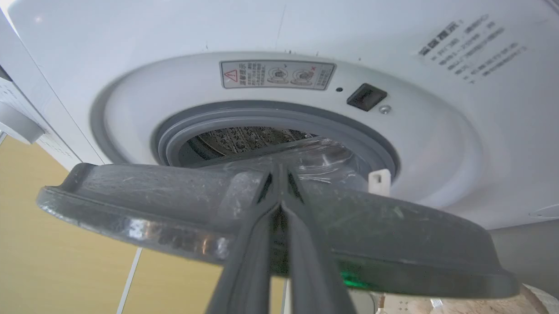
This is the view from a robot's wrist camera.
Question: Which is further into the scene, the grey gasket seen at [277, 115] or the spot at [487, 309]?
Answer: The spot at [487, 309]

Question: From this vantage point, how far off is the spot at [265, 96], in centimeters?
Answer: 18.4 centimeters

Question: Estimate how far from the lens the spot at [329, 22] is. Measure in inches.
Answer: 4.2 inches

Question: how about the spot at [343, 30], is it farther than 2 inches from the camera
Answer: Yes

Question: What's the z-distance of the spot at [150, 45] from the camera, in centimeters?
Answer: 12.7 centimeters

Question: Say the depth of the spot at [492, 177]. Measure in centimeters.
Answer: 23.5 centimeters

